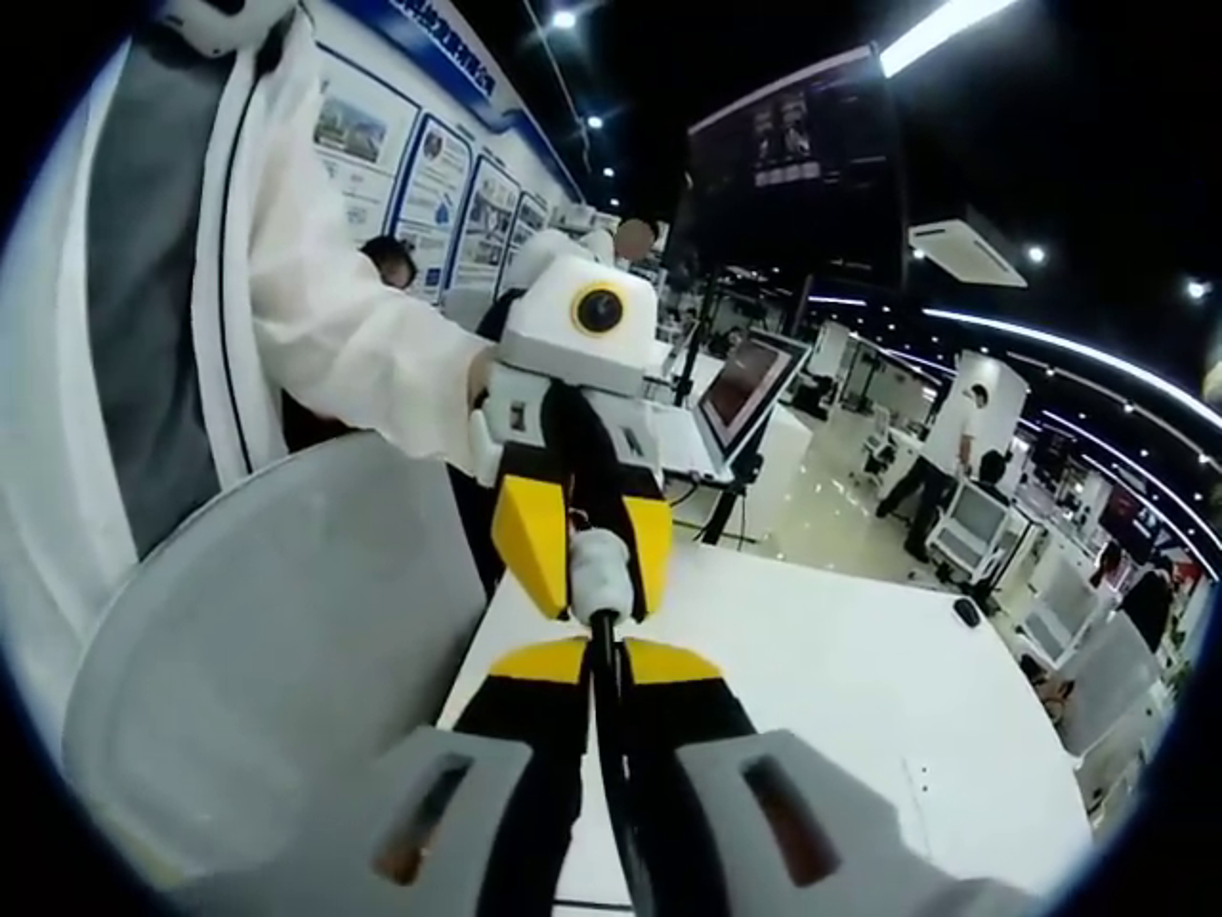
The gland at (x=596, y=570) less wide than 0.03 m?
yes
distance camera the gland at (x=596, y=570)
About 4.7 in from the camera.
